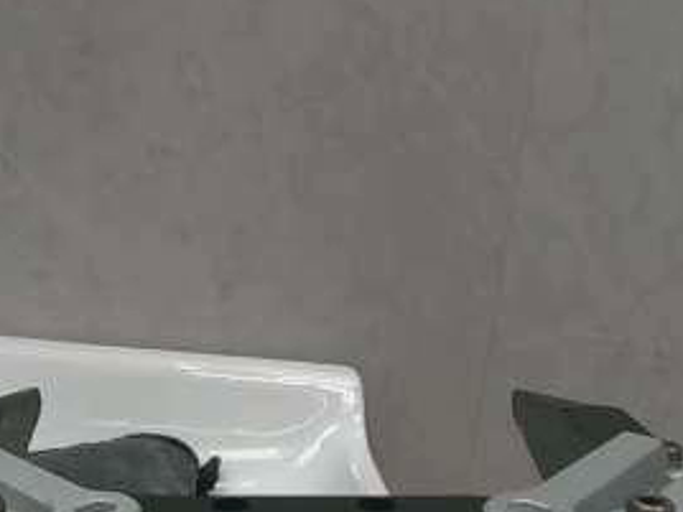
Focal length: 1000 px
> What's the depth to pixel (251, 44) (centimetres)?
I'd estimate 52.9 centimetres.
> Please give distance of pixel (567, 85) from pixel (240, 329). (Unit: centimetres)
Somewhere around 22.9 centimetres.
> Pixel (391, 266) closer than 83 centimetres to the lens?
Yes
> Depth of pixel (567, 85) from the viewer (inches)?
Roughly 22.5 inches.
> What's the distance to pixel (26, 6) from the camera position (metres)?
0.499 metres, roughly.
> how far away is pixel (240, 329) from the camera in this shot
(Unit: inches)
About 22.2 inches from the camera.
